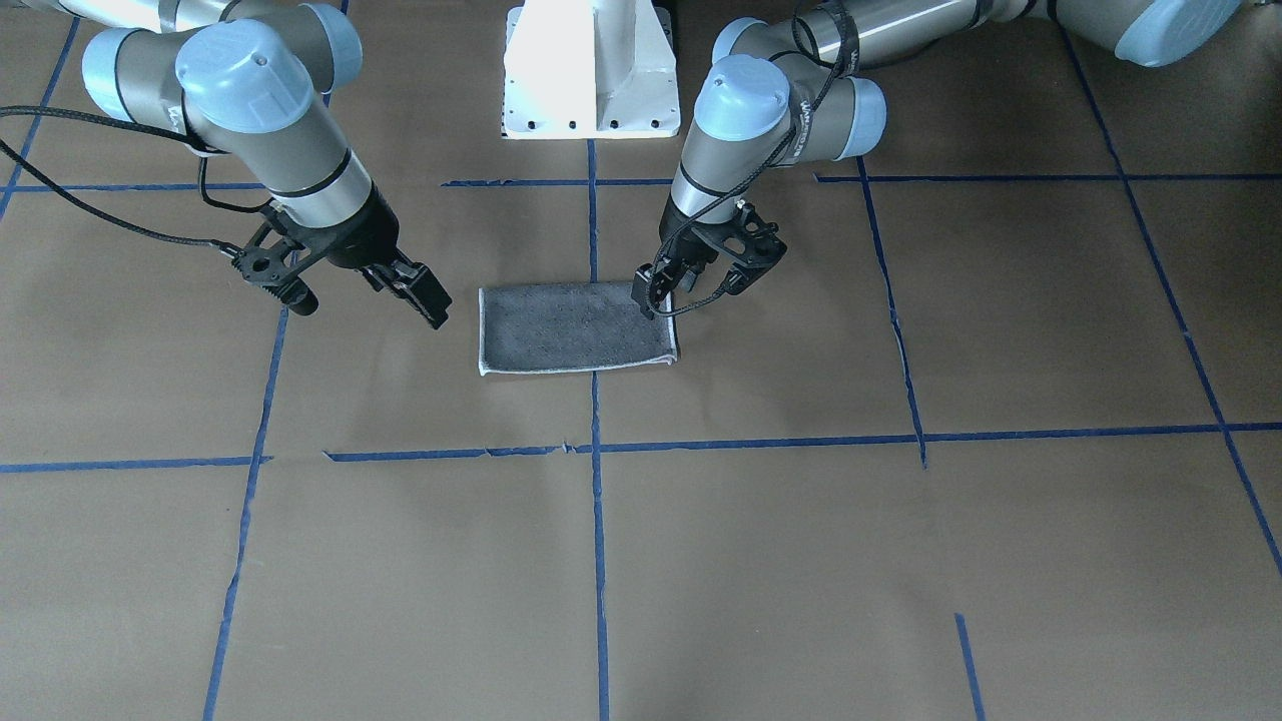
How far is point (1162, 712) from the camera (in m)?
0.745
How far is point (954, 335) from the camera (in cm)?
91.9
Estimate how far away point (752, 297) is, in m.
0.928
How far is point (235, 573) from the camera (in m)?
0.756
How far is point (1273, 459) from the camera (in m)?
0.861
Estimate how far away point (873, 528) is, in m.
0.810
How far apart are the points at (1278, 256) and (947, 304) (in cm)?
51.9
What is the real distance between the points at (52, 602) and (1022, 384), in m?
1.155
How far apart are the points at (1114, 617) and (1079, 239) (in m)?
0.522
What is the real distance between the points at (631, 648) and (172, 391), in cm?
63.2
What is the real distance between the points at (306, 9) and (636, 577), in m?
0.653
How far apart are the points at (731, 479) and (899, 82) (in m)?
0.723
